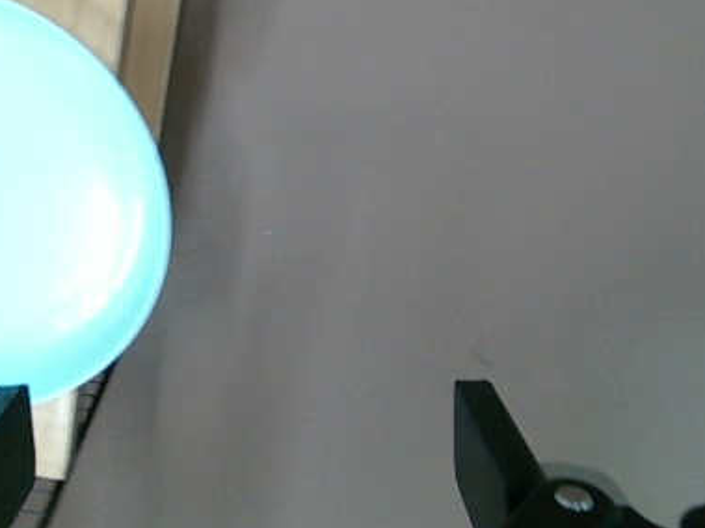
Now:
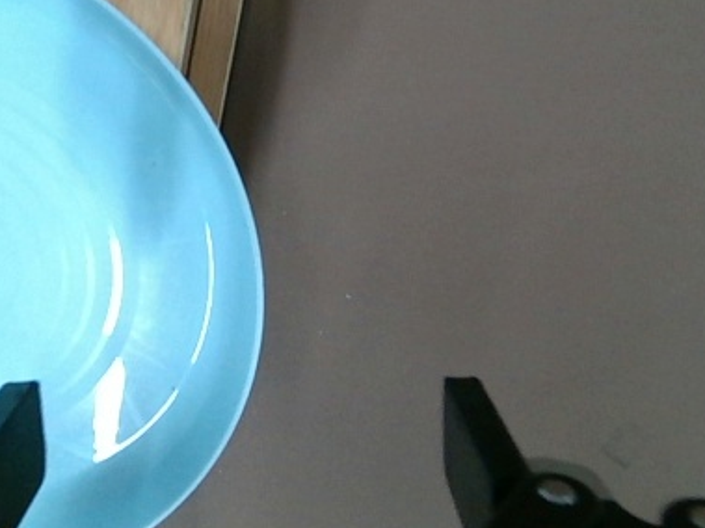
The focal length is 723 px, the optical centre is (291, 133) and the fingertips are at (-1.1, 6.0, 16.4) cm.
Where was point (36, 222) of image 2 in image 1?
[26, 173]
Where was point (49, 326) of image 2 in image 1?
[36, 241]
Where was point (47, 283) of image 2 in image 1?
[34, 213]
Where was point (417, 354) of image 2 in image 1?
[321, 278]
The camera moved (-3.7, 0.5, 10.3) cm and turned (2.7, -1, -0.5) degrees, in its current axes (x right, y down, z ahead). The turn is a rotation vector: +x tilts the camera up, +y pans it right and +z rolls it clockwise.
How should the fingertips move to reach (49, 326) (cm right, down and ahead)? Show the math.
In image 1: (36, 241)
Lens distortion: small
Corrected for the turn = (36, 241) rotated by (-2.7, 1, 0.5) degrees = (47, 273)
Shift in y = 273 - 326 = -53 px
Pixels from centre = 273 - 133 = 140 px
Depth = (focal length * move down - pixels from centre * move ahead) / shift = (723 * 0.5 - 140 * 10.3) / (-53) = (361.5 - 1442) / (-53) = -1080.5 / (-53) = 20.4 cm
Right of the camera = (x - centre x) * depth / focal length = (49 - 291) * 20.4 / 723 = -6.8 cm
Down from the camera = (y - centre y) * depth / focal length = (326 - 133) * 20.4 / 723 = 5.4 cm
Offset = (right, down, depth) - fingertips = (-6.8, 5.4, 20.4) - (-1.1, 6.0, 16.4) = (-5.7, -0.6, 4.0) cm
Would closing now pinch that exact spot? no
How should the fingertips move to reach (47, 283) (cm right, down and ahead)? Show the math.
In image 1: (34, 213)
Lens distortion: small
Corrected for the turn = (34, 213) rotated by (-2.7, 1, 0.5) degrees = (46, 245)
Shift in y = 245 - 283 = -38 px
Pixels from centre = 245 - 133 = 112 px
Depth = (focal length * move down - pixels from centre * move ahead) / shift = (723 * 0.5 - 112 * 10.3) / (-38) = (361.5 - 1153.6) / (-38) = -792.1 / (-38) = 20.8 cm
Right of the camera = (x - centre x) * depth / focal length = (47 - 291) * 20.8 / 723 = -7.0 cm
Down from the camera = (y - centre y) * depth / focal length = (283 - 133) * 20.8 / 723 = 4.3 cm
Offset = (right, down, depth) - fingertips = (-7.0, 4.3, 20.8) - (-1.1, 6.0, 16.4) = (-5.9, -1.7, 4.4) cm
Would closing now pinch that exact spot? no
